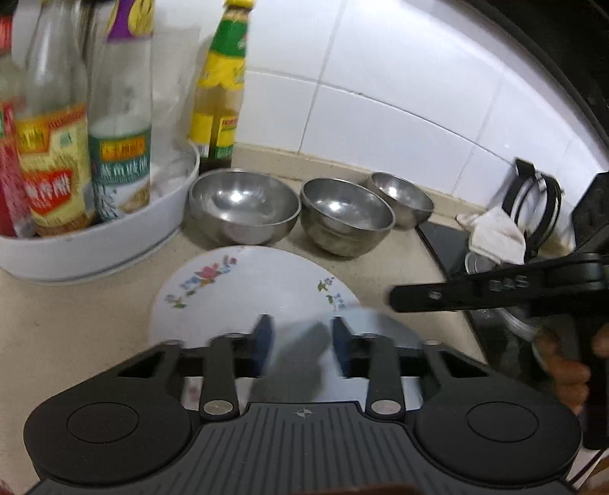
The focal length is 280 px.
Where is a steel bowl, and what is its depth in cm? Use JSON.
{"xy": [354, 210], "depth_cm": 35.3}
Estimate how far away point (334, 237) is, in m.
0.289
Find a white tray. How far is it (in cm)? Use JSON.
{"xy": [102, 249], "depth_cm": 19.3}
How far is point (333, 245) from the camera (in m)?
0.297
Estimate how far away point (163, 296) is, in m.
0.202
